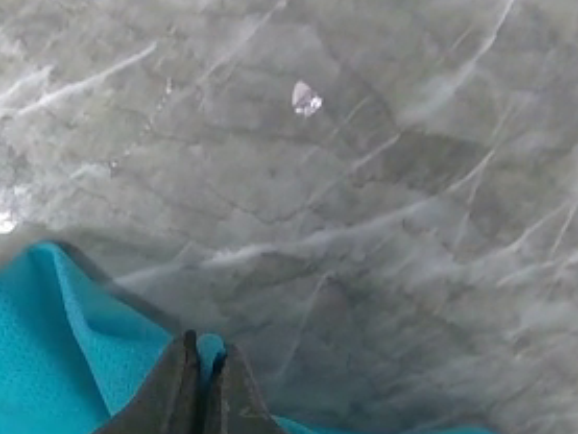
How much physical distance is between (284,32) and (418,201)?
47mm

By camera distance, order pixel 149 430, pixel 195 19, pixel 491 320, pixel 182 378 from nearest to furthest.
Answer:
pixel 149 430, pixel 182 378, pixel 195 19, pixel 491 320

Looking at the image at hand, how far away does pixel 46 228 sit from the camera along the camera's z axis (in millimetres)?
177

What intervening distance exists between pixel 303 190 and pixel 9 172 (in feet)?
0.210

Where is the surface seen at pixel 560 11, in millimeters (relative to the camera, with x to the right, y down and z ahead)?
(57, -43, 178)

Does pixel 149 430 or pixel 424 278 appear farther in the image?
pixel 424 278

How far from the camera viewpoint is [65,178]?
175mm

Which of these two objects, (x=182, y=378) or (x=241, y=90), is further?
(x=241, y=90)

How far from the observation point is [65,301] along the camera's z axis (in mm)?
176

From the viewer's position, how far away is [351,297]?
0.620 feet

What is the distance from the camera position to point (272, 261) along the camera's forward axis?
185 millimetres

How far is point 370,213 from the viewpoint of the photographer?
7.27 inches

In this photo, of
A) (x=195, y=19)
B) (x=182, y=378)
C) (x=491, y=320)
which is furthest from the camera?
(x=491, y=320)

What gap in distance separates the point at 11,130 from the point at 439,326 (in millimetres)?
106

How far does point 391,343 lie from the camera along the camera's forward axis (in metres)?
0.193

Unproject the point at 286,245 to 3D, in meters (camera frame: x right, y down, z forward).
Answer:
(-0.001, 0.006, 0.184)

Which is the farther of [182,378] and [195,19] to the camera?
[195,19]

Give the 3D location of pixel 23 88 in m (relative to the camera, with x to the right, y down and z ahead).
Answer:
(-0.056, -0.027, 0.170)

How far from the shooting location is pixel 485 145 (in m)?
0.184

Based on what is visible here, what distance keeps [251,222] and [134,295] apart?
0.103 ft

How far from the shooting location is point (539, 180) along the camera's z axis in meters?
0.187

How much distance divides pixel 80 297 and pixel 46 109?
0.041 metres

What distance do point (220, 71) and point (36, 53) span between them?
38 millimetres
